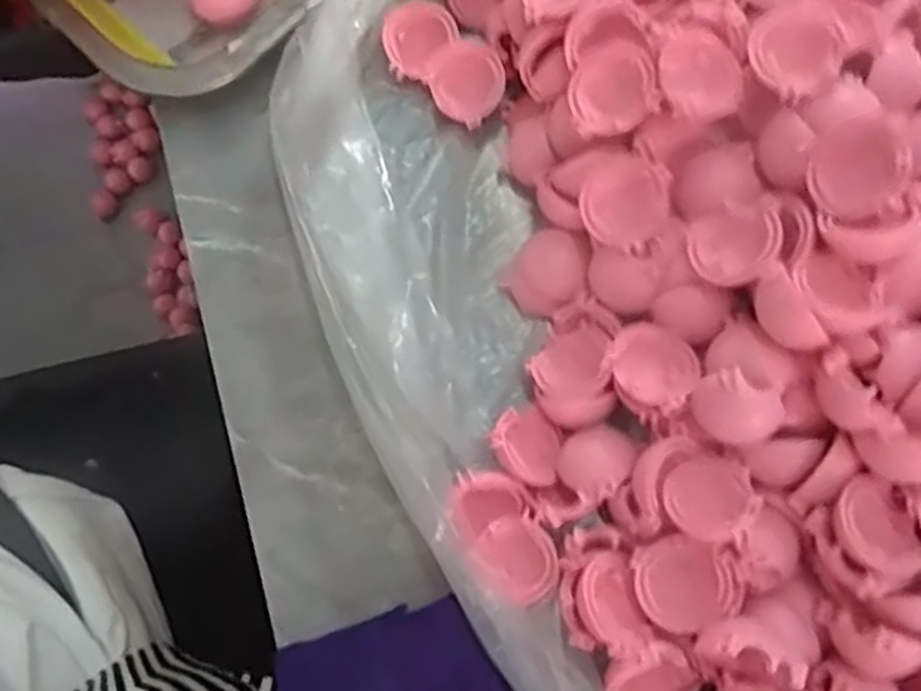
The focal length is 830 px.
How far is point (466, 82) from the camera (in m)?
0.33
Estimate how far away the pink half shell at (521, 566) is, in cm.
28.7
